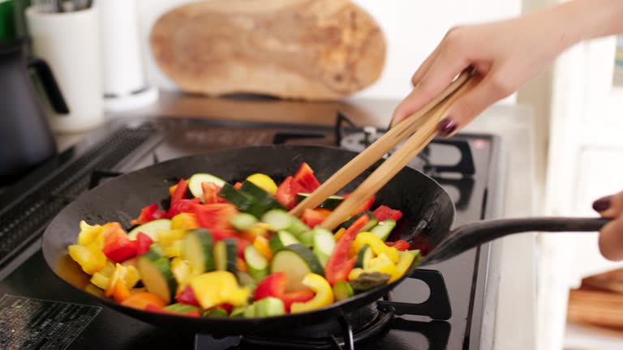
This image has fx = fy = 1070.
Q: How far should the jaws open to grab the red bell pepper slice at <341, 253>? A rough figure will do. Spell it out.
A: Two centimetres
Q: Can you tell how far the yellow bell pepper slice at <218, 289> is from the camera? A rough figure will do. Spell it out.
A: Seventy-two centimetres
